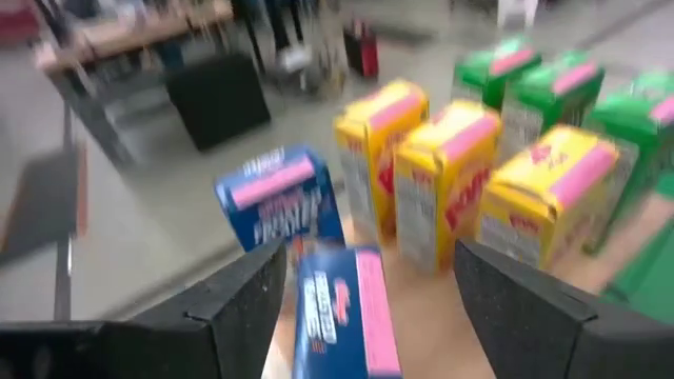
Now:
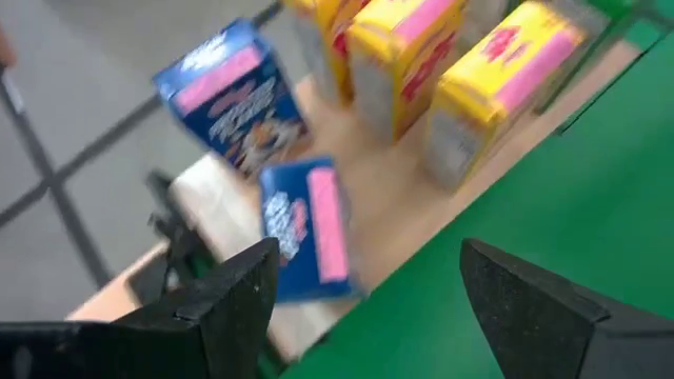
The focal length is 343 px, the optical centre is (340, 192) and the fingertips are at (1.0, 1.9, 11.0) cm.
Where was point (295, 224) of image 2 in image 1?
[336, 306]
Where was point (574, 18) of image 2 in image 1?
[604, 139]
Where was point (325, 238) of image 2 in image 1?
[374, 323]
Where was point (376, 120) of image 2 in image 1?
[418, 249]
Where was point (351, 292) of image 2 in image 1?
out of view
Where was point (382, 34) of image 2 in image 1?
[427, 151]
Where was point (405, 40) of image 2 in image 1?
[449, 156]
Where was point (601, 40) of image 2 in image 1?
[633, 181]
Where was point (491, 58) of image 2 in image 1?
[535, 161]
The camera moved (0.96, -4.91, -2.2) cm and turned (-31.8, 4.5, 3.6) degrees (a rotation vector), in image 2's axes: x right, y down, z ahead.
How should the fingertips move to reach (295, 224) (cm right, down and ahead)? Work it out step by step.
In image 1: (336, 306)
Lens distortion: small
Corrected for the turn = (336, 306) rotated by (31.8, -4.5, -3.6) degrees = (310, 111)
Parallax in y = 111 - 224 = -113 px
Pixels from centre = 111 - 192 = -81 px
Depth = (focal length × move down - pixels from centre × move ahead) / parallax = (343 × (-4.91) - (-81) × (-2.2)) / (-113) = (-1684.13 - 178.2) / (-113) = -1862.33 / (-113) = 16.5 cm
Right of the camera = (x - centre x) × depth / focal length = (295 - 340) × 16.5 / 343 = -2.2 cm
Down from the camera = (y - centre y) × depth / focal length = (224 - 192) × 16.5 / 343 = 1.5 cm
From the fingertips = (right, down, depth) - fingertips = (-2.2, 1.5, 16.5) - (1.0, 1.9, 11.0) = (-3.2, -0.4, 5.5) cm
If I closed now, would that point be between the fingertips? no
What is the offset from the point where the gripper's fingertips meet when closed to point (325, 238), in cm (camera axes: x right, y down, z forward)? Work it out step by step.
In image 1: (374, 323)
Lens distortion: small
Corrected for the turn = (374, 323) rotated by (31.8, -4.5, -3.6) degrees = (347, 124)
Parallax in y = 124 - 238 = -114 px
Pixels from centre = 124 - 192 = -68 px
Depth = (focal length × move down - pixels from centre × move ahead) / parallax = (343 × (-4.91) - (-68) × (-2.2)) / (-114) = (-1684.13 - 149.6) / (-114) = -1833.73 / (-114) = 16.1 cm
Right of the camera = (x - centre x) × depth / focal length = (325 - 340) × 16.1 / 343 = -0.7 cm
Down from the camera = (y - centre y) × depth / focal length = (238 - 192) × 16.1 / 343 = 2.2 cm
From the fingertips = (right, down, depth) - fingertips = (-0.7, 2.2, 16.1) - (1.0, 1.9, 11.0) = (-1.7, 0.3, 5.1) cm
If I closed now, would that point be between the fingertips? no
